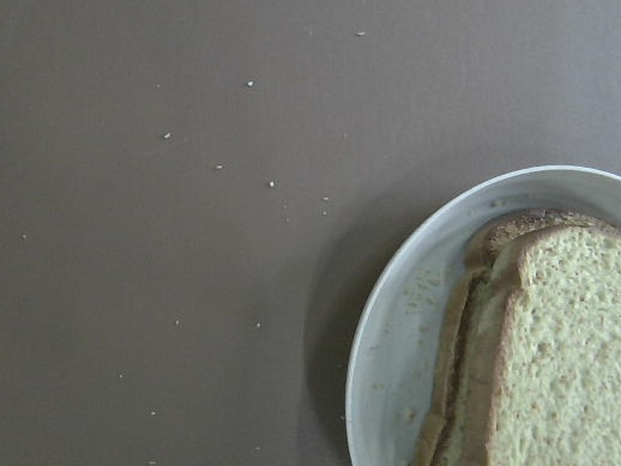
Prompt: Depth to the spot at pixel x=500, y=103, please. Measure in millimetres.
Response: about 266 millimetres

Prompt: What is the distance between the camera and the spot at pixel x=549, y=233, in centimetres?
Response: about 22.9 centimetres

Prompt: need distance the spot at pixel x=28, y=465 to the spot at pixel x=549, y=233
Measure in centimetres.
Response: about 23.0 centimetres

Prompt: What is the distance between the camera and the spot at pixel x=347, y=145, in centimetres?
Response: about 24.9 centimetres

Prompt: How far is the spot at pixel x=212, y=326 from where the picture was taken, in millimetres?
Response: about 239 millimetres

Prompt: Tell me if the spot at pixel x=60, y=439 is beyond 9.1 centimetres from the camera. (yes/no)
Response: yes

